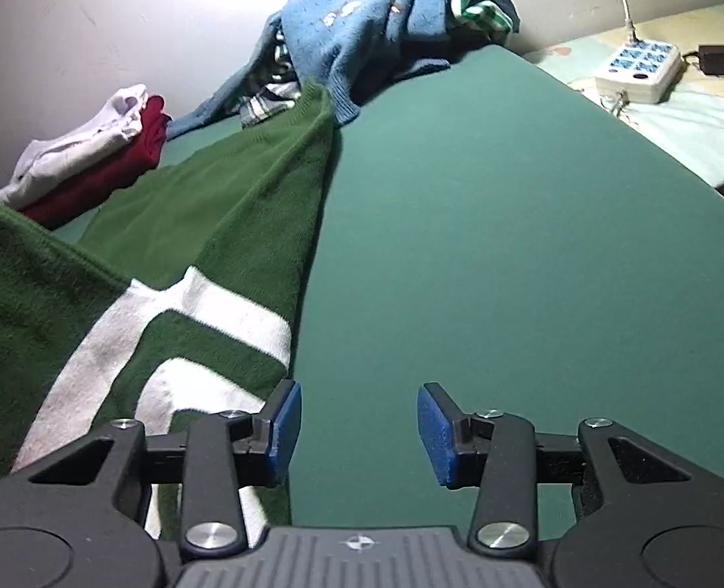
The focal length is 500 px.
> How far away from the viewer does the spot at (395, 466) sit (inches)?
Estimated at 8.0 in.
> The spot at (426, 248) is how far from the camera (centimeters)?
Depth: 29.8 cm.
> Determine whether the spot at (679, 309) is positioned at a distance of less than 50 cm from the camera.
yes
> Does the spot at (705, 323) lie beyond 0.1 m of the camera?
yes
